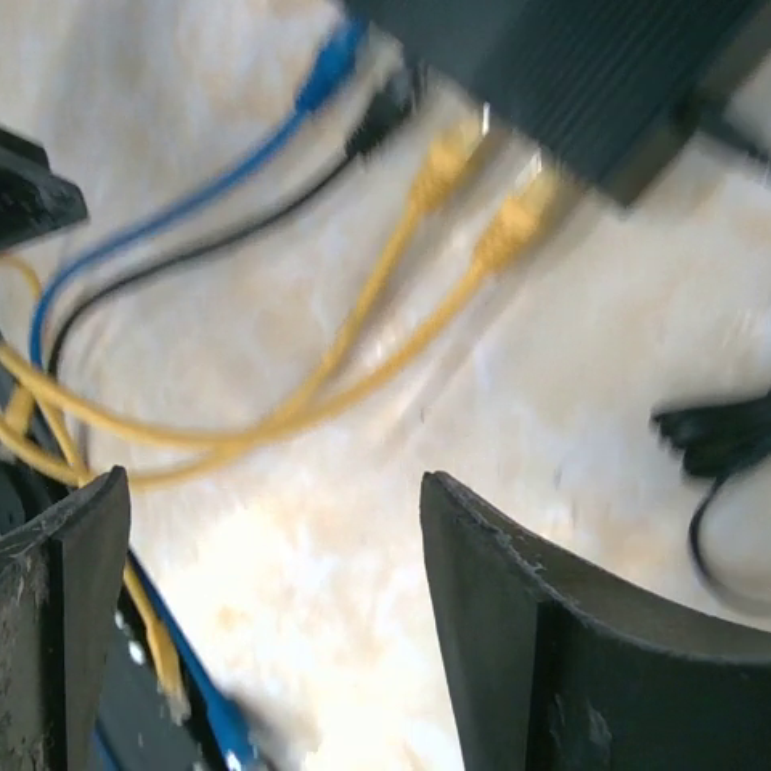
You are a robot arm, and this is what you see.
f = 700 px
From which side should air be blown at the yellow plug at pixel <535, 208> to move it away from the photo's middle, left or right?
Left

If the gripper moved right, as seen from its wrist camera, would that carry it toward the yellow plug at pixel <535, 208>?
Yes

